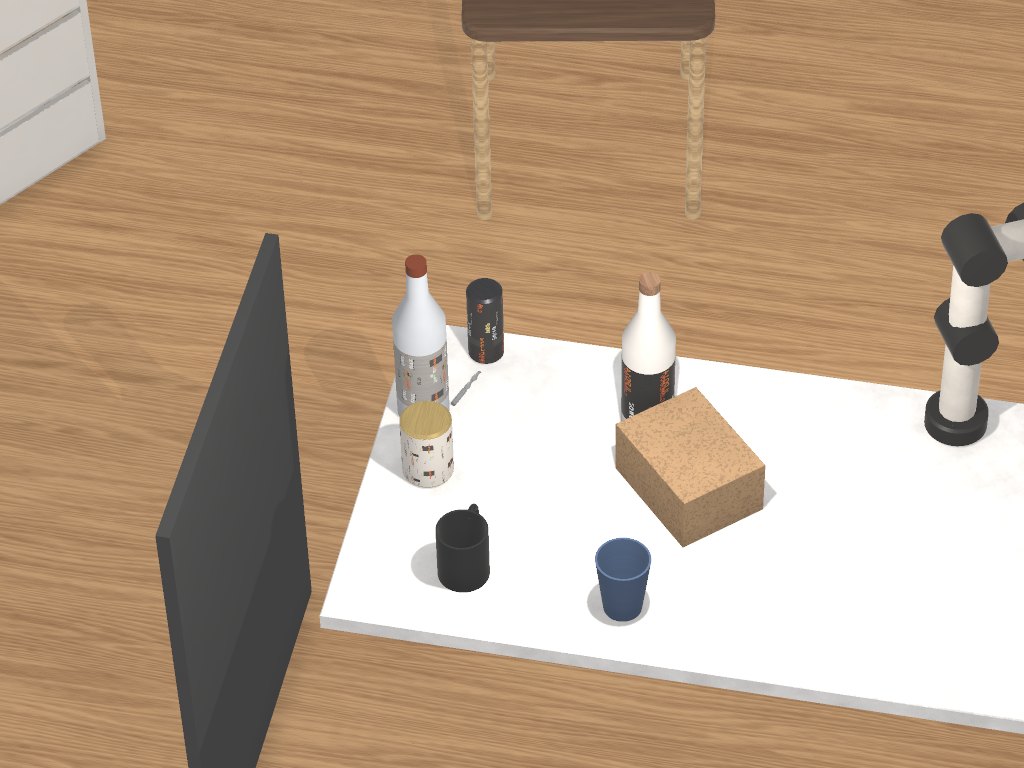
**At what distance from the camera does the can at pixel x=426, y=443 appear? Round it.**
4.8 metres.

**Tell me if the cup at pixel x=622, y=577 is beyond 7.9 metres from the camera.**
No.

**What is the depth value of the mug at pixel x=463, y=550? Round it.**
4.7 metres.

**Let me check the distance from point x=725, y=440 to point x=436, y=555. Round it.**
0.4 metres.

**Point x=374, y=199 closer than 3 metres to the lens?**
No.

**Find the depth of point x=725, y=440. Round it.**
4.8 metres.

**Taking depth into account, what's the distance between the can at pixel x=426, y=443 and the cup at pixel x=622, y=577? Round it.**
0.3 metres.

